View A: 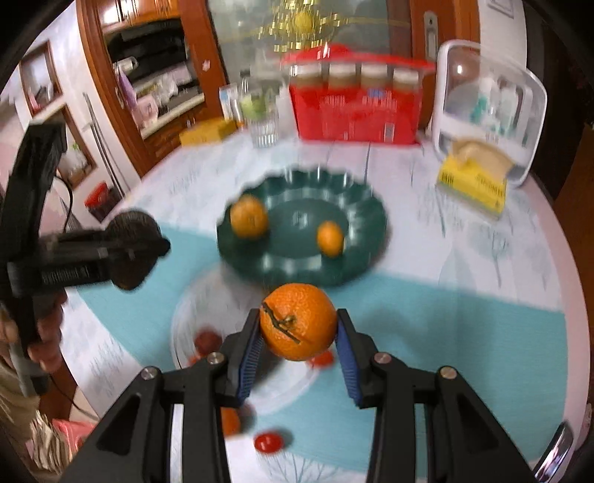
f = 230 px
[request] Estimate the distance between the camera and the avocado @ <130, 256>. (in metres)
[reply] 0.129 m
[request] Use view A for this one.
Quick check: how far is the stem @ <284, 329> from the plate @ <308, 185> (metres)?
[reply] 0.313 m
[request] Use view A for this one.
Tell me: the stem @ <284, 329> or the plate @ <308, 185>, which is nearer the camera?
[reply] The stem
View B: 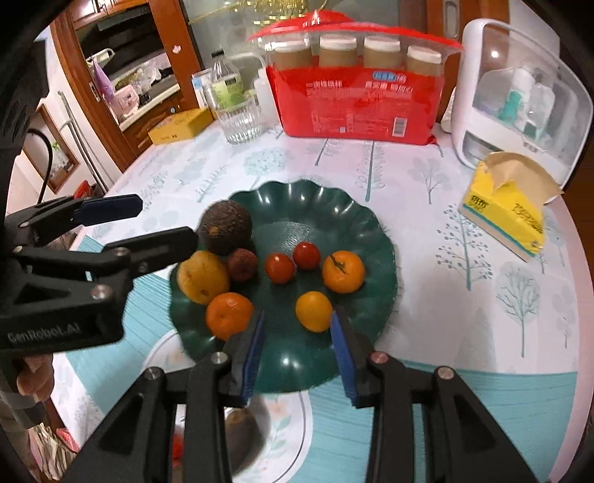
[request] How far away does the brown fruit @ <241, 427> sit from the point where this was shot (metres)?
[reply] 0.143 m
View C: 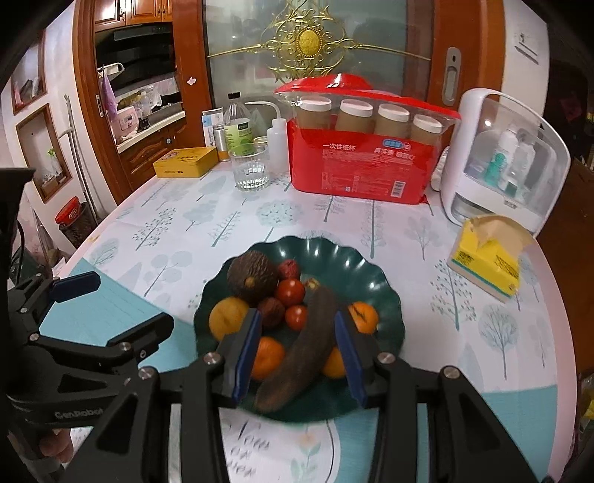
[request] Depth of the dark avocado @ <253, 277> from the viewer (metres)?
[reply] 0.232 m
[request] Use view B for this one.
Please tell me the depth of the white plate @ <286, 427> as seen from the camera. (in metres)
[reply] 0.160 m
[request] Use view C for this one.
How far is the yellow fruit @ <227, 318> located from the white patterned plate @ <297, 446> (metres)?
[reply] 0.152 m
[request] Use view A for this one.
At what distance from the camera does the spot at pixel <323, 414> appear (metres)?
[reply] 0.180 m
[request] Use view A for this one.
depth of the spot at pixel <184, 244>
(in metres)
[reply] 0.347 m
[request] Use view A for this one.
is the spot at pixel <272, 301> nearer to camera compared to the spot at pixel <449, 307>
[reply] Yep
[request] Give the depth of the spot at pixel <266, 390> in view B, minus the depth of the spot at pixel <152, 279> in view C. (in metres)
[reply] -0.147 m
